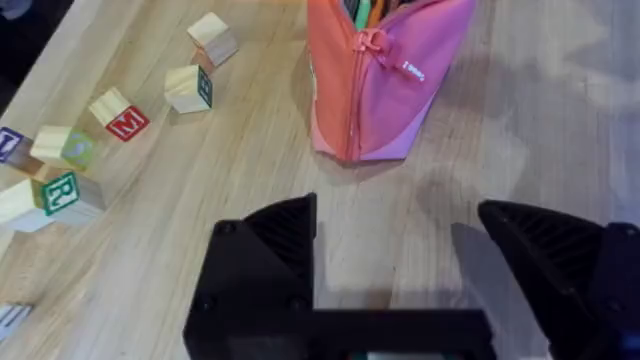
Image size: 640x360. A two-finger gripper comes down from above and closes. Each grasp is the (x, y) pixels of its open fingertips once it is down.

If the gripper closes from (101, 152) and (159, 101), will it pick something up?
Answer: Yes

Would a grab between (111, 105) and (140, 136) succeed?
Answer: Yes

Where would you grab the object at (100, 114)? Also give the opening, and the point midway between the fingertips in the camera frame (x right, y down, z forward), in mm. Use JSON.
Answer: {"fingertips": [[105, 141], [142, 101]], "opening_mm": 49, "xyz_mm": [-178, -58, 336]}

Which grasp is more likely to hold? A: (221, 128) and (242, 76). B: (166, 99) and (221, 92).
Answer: B

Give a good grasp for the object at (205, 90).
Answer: [[159, 99], [228, 96]]

